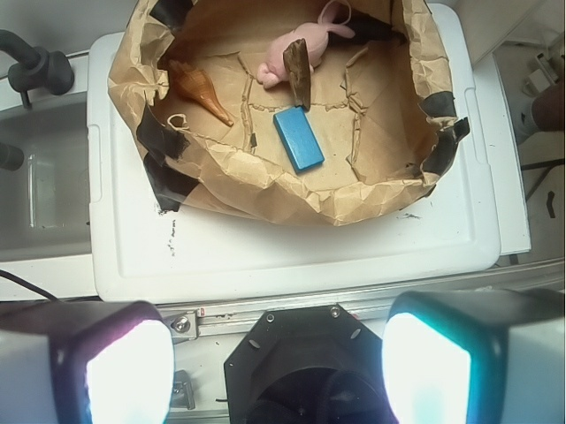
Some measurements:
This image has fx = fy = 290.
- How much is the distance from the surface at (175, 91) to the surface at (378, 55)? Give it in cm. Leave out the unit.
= 21.5
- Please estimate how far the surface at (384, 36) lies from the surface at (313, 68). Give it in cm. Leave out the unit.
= 7.8
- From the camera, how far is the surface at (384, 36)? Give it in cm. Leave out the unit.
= 28.4
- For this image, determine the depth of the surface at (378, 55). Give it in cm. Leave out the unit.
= 29.2
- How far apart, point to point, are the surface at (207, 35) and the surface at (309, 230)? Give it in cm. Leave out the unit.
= 23.7
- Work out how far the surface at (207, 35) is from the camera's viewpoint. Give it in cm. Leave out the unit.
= 30.6
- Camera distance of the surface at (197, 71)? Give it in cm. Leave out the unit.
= 29.8
